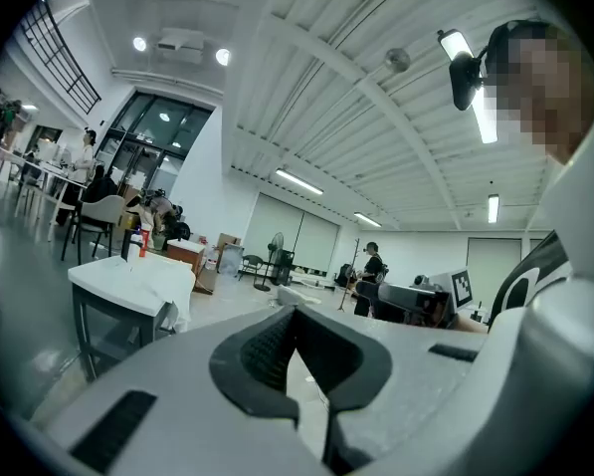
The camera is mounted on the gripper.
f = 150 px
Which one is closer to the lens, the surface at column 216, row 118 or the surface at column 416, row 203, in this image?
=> surface at column 416, row 203
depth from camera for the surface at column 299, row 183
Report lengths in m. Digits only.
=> 3.24
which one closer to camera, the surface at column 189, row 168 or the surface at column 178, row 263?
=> surface at column 178, row 263
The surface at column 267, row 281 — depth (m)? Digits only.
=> 4.43
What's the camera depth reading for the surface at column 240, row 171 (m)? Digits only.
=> 4.23
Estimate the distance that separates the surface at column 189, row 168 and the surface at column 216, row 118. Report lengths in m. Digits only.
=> 2.00
